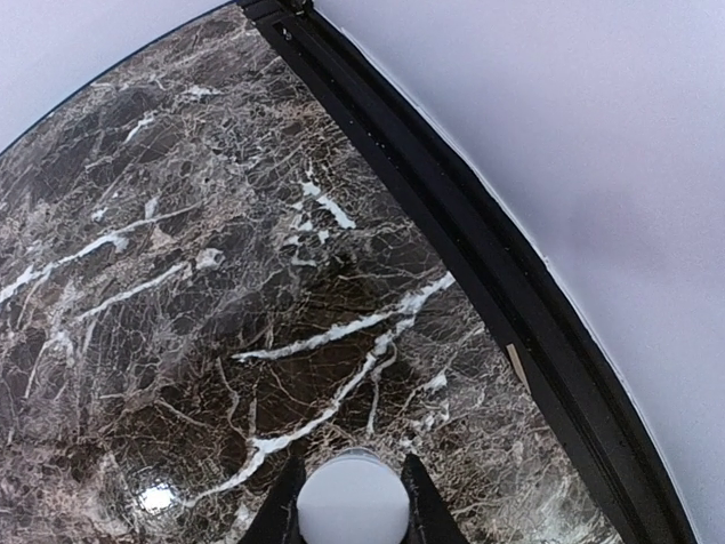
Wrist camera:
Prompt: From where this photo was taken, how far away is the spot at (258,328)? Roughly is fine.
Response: 7 inches.

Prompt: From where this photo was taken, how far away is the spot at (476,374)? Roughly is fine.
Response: 7 inches.

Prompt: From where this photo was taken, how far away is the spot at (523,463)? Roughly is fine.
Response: 7 inches.

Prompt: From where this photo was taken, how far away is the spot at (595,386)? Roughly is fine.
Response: 7 inches.

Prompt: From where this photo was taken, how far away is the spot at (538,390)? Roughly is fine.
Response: 7 inches.

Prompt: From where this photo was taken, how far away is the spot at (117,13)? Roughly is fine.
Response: 9 inches.

